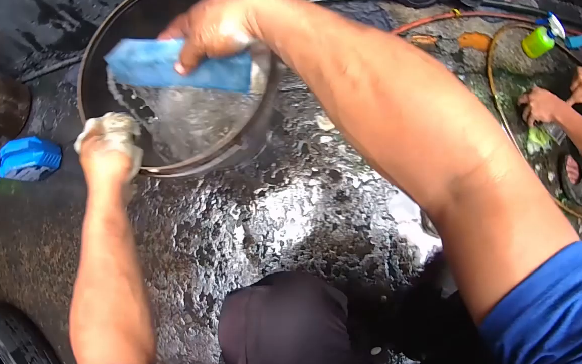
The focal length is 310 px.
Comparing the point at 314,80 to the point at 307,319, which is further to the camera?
the point at 307,319

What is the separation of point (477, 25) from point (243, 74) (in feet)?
2.745

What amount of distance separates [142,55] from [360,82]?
9.90 inches

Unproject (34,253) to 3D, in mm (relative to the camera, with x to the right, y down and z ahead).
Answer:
(-881, 248, 773)

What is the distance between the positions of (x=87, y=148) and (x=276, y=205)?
1.505 feet

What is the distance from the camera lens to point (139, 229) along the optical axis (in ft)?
2.427

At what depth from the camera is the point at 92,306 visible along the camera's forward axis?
25.7 cm

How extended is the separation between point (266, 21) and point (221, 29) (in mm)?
41

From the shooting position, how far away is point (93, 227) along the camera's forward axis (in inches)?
11.77

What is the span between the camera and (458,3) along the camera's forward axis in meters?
0.724

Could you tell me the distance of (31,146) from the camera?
66.2 centimetres

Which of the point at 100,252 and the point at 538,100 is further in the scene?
the point at 538,100

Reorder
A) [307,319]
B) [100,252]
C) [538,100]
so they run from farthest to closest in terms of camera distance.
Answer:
1. [538,100]
2. [307,319]
3. [100,252]

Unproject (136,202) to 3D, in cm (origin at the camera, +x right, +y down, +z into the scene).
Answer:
(-41.3, 5.5, 75.6)

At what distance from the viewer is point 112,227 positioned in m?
0.312

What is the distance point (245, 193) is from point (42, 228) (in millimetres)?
732

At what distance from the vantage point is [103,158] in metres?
0.324

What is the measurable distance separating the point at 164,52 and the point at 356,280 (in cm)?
61.8

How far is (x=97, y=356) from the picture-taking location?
0.238 metres

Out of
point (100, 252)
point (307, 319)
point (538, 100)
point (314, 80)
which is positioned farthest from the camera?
point (538, 100)

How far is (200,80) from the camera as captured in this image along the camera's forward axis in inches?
12.74

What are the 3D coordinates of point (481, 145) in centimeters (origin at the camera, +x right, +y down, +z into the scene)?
(12.1, -2.3, 17.0)
